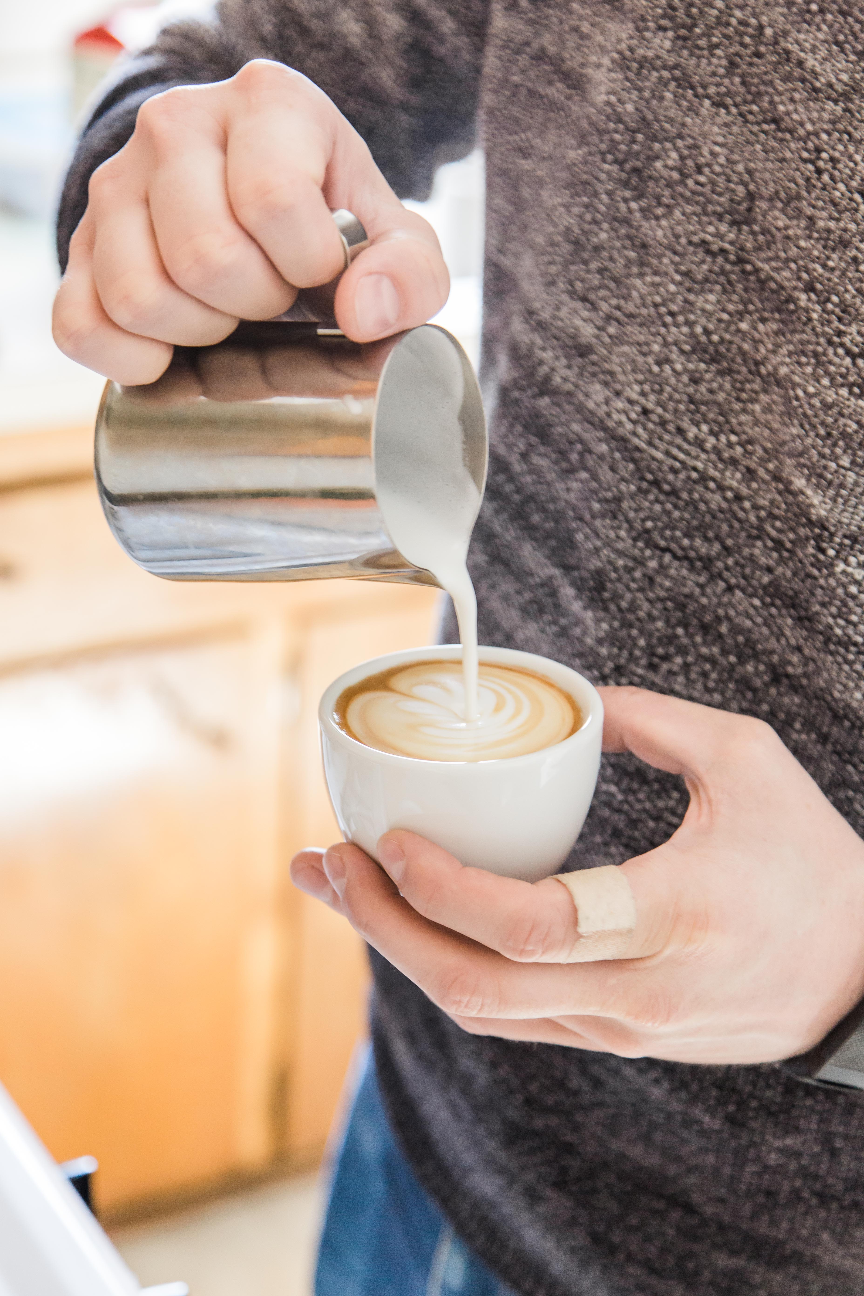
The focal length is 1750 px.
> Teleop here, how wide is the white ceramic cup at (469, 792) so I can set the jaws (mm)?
In reality, the white ceramic cup at (469, 792) is 82 mm wide.
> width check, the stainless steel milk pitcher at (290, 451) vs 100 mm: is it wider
No
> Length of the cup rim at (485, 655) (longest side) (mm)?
The length of the cup rim at (485, 655) is about 95 mm.
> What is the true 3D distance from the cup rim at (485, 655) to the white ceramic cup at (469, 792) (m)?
The segment joining the cup rim at (485, 655) and the white ceramic cup at (469, 792) has a length of 0.096 m.
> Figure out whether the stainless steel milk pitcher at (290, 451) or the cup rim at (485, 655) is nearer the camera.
Between the cup rim at (485, 655) and the stainless steel milk pitcher at (290, 451), the one closer to the camera is the stainless steel milk pitcher.
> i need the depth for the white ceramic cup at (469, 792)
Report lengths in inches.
Along the camera's viewing axis, the white ceramic cup at (469, 792) is 20.3 in out.
